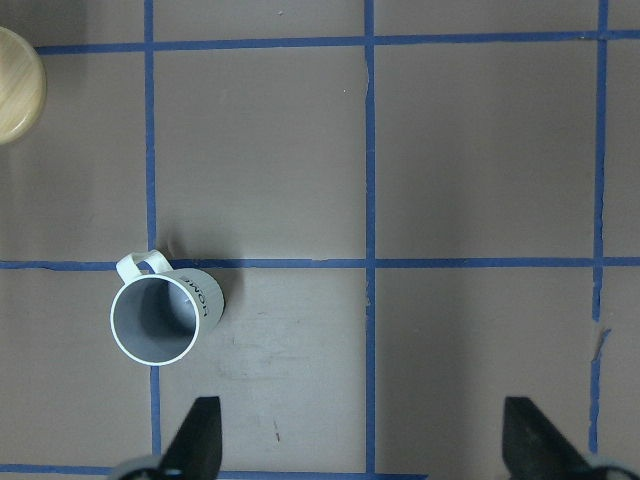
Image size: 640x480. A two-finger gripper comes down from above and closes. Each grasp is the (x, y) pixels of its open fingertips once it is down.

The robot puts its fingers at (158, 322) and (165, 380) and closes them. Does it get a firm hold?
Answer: Yes

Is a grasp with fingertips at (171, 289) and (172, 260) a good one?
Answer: Yes

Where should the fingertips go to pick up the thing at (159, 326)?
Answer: [[183, 360], [186, 268]]

